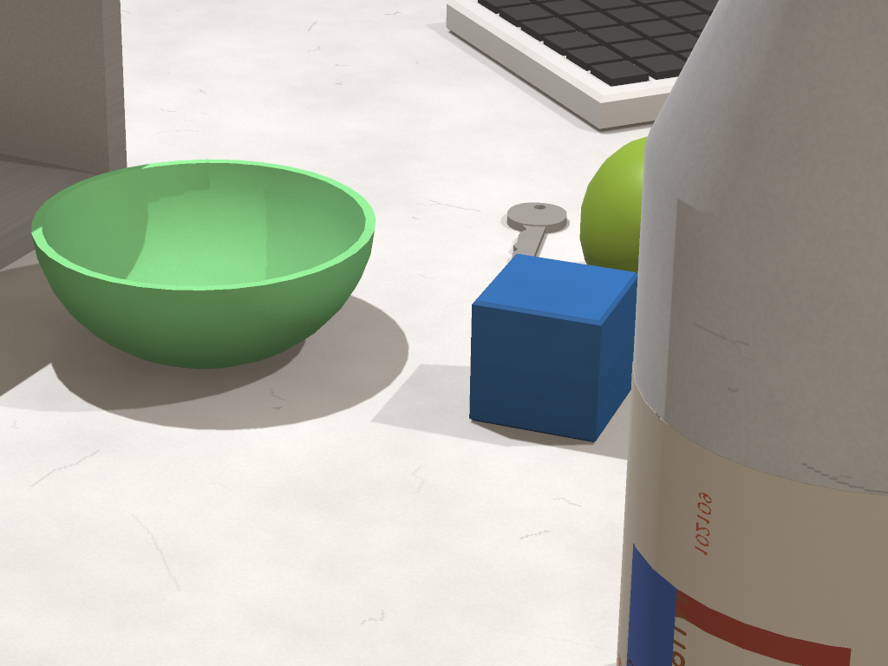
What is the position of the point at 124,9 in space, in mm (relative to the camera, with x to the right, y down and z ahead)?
(-133, -135, 1032)

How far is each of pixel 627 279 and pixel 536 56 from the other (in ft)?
0.876

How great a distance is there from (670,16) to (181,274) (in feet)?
0.967

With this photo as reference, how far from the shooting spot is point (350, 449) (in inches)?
26.70

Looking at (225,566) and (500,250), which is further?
(500,250)

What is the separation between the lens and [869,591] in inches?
13.88

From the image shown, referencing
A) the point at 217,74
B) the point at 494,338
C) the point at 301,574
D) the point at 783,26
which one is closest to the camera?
the point at 783,26

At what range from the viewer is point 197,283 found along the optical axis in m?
0.765

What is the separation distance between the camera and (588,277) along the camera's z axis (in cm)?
69.4

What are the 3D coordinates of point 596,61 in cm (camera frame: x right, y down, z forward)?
(5.7, -10.2, 92.9)

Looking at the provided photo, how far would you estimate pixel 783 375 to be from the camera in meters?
0.344

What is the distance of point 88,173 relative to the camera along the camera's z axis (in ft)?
2.736

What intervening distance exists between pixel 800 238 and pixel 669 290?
0.092ft

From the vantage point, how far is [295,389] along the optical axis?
71.1 centimetres

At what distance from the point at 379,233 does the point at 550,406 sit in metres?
0.153

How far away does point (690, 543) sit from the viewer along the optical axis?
36.6cm

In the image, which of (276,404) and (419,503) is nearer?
(419,503)
